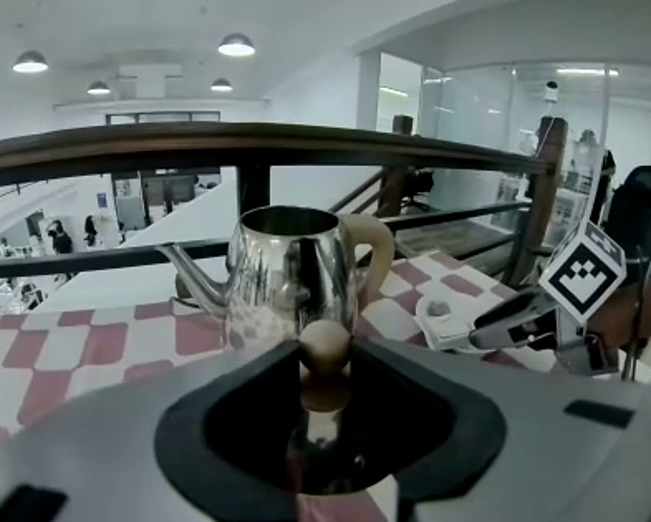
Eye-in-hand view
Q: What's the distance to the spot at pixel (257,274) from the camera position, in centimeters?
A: Roughly 20.6 cm from the viewpoint.
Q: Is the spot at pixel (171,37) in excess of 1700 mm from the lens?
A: yes
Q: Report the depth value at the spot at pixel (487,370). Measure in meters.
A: Close to 0.073 m.
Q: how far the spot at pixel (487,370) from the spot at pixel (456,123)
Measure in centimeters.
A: They're about 459.9 cm apart.
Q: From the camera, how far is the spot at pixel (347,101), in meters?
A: Looks like 2.933 m.
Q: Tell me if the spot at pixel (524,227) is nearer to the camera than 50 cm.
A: no
